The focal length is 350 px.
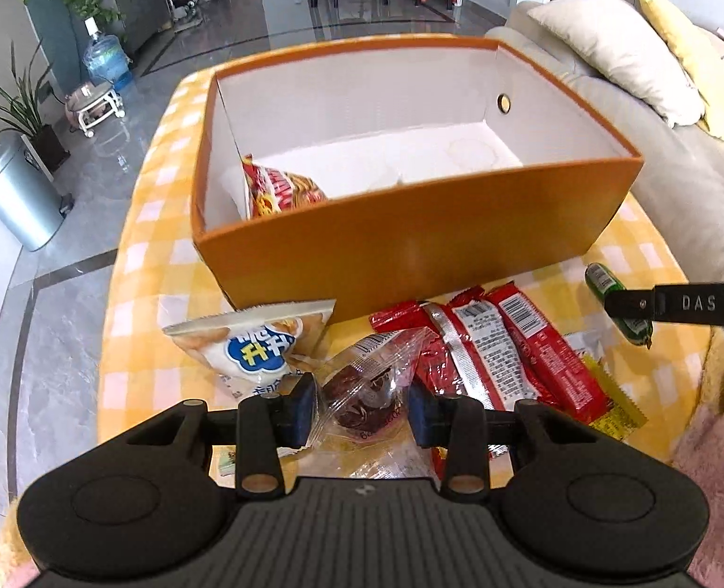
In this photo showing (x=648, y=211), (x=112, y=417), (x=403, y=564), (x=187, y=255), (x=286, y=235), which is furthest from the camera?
(x=648, y=211)

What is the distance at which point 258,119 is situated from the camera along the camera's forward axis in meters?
0.304

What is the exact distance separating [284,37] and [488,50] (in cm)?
197.3

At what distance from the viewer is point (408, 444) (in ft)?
0.632

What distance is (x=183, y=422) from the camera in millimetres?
79

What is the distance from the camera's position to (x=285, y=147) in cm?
34.1

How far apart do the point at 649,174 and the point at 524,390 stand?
491 mm

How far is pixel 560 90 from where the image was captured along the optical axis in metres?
0.236

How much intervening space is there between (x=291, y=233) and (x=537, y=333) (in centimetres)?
16.5

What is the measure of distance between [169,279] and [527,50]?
2.811 ft

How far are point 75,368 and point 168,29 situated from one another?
3.335 metres

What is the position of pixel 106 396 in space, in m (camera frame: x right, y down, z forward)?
(-0.207, 0.082, 0.221)

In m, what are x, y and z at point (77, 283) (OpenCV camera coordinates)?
(-0.830, -0.034, 0.778)

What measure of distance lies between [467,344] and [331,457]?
107 mm

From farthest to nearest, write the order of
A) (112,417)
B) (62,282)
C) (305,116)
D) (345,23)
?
1. (345,23)
2. (62,282)
3. (305,116)
4. (112,417)

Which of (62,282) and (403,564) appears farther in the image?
(62,282)

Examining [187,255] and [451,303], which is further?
[187,255]

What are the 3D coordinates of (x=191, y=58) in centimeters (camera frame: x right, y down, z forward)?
(-105.0, -145.5, 162.2)

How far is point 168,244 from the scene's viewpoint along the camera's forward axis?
0.289 meters

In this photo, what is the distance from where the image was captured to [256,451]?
71 millimetres

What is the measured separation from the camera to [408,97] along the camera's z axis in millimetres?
326

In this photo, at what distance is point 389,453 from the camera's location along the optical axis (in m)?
0.192

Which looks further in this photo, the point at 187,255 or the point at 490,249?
the point at 187,255
